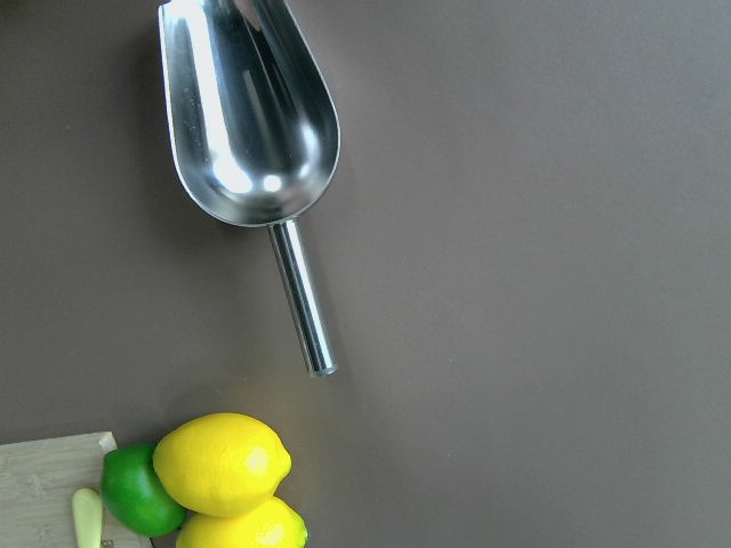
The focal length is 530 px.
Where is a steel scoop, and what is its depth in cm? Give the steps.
Location: (251, 113)
Edges: (186, 190), (329, 183)
Span in pixels = √((329 − 186)² + (190 − 183)²) = 143 px
Actual span ≈ 8.3 cm
Distance = focal length × actual span ÷ span in pixels = 530 × 8.3 ÷ 143 = 30.8 cm
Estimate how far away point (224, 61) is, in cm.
31.2
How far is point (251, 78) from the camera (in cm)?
31.4
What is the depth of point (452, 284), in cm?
35.8
